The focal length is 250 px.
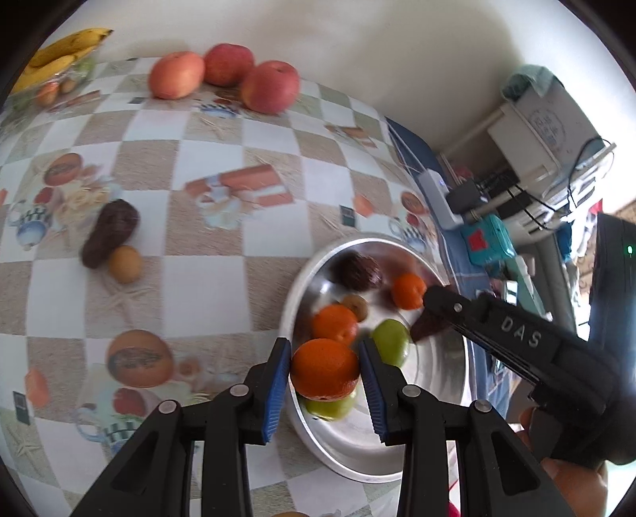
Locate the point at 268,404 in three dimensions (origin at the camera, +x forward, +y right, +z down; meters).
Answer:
(0.072, -0.018, 0.041)

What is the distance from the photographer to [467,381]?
23.2 cm

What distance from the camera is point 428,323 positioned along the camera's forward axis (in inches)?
6.72

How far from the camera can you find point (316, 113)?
0.32 metres

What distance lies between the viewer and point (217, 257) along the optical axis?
0.585 feet

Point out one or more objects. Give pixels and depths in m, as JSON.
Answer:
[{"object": "table", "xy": [207, 131], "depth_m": 0.201}]

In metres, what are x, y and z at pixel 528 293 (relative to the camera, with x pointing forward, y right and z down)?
(0.376, 0.433, 0.029)

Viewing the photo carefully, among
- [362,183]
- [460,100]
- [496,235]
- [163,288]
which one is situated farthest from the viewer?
[460,100]

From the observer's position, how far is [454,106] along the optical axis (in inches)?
16.68

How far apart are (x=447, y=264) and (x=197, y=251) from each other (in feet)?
1.09

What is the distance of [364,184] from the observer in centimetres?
29.1

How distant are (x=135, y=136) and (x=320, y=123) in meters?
0.26

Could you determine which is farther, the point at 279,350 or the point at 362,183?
the point at 362,183

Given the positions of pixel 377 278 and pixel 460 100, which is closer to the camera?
pixel 377 278

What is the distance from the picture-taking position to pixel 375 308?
24.2 centimetres

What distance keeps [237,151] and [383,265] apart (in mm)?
194

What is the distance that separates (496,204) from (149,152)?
0.65 meters

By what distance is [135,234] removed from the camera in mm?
147
